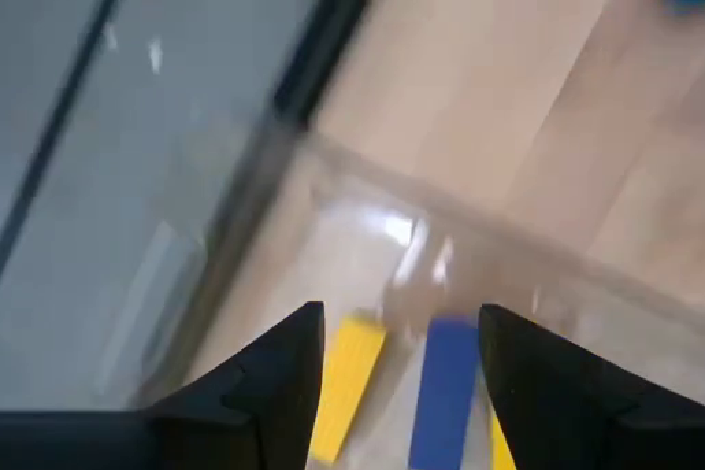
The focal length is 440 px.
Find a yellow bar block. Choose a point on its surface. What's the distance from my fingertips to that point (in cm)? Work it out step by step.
Where the fingertips would meet: pixel (406, 328), depth ≈ 11.0 cm
Yellow bar block: pixel (353, 351), depth ≈ 22.2 cm
Ahead = object depth - fingertip depth = 22.2 - 11.0 = 11.2 cm
Right of the fingertips ≈ -1.6 cm
Down from the fingertips ≈ 3.1 cm
Distance = √(ahead² + right² + down²) = √(11.2² + (-1.6)² + 3.1²) = 11.7 cm
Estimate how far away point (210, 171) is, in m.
0.297
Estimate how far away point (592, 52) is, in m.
0.216
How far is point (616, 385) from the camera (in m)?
0.065
